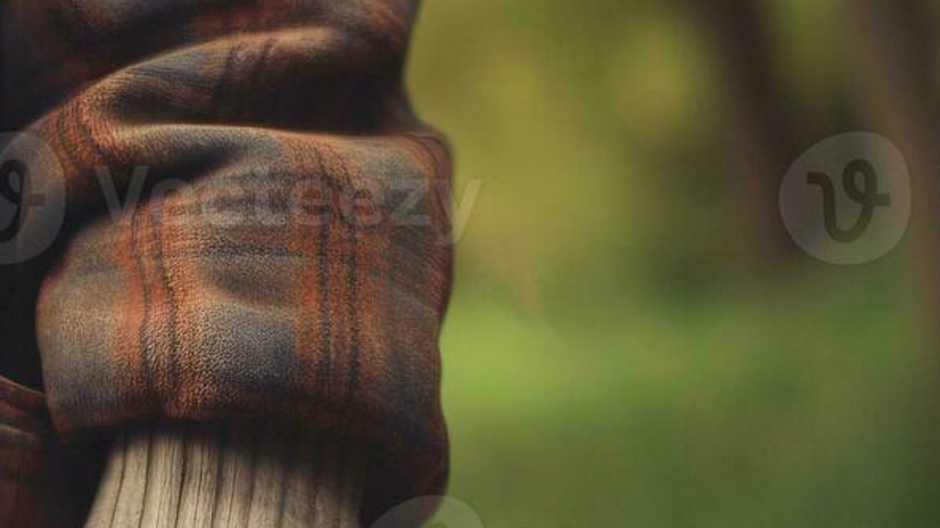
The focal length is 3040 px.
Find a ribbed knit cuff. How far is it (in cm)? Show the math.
Position in the image: (231, 504)
Endpoints: (94, 500), (358, 512)
Size in pixels = √((358 - 94)² + (512 - 500)²) = 264 px
Real size ≈ 7.5 cm
Depth = focal length × real size / size in pixels = 3040 × 7.5 / 264 = 86.4 cm
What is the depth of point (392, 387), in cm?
87.2
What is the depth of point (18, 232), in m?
0.91
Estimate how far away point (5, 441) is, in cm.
88.5
